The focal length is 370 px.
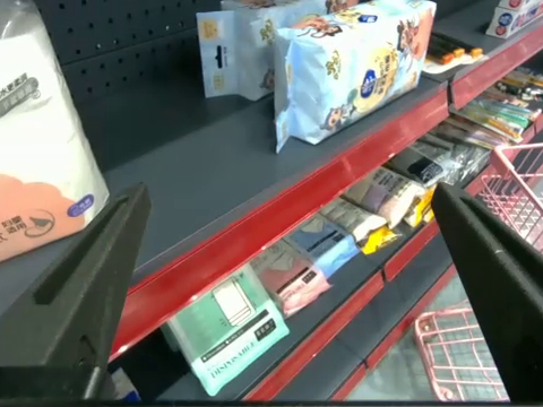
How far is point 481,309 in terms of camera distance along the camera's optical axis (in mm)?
100

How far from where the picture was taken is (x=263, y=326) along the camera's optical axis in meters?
0.65

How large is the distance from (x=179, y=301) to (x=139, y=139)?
20.7cm

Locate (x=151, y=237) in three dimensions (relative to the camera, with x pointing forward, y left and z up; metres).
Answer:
(0.306, 0.102, -0.030)

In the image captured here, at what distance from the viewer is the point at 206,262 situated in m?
0.31

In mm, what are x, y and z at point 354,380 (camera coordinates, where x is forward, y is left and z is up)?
(1012, -231, -496)

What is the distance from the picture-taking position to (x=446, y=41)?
0.61 meters

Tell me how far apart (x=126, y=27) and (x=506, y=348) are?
54.0cm

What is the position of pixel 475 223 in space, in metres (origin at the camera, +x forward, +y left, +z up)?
(0.105, -0.058, -0.006)

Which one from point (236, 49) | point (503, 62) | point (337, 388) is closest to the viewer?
point (236, 49)

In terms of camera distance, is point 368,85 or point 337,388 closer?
point 368,85

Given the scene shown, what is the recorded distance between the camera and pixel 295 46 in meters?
0.35

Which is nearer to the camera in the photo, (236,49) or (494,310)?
(494,310)

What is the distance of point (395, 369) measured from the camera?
1.13 m

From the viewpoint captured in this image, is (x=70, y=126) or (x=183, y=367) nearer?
(x=70, y=126)

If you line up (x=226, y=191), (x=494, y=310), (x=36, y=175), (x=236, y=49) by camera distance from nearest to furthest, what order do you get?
(x=494, y=310) → (x=36, y=175) → (x=226, y=191) → (x=236, y=49)

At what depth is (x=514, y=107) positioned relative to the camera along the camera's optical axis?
1224 millimetres

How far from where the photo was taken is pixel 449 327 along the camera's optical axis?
1190mm

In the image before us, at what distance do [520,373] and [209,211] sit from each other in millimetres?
270

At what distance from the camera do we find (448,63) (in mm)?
552

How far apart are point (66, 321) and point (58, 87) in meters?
0.23

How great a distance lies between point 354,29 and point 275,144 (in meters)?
0.14

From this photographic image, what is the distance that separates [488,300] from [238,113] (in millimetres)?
398
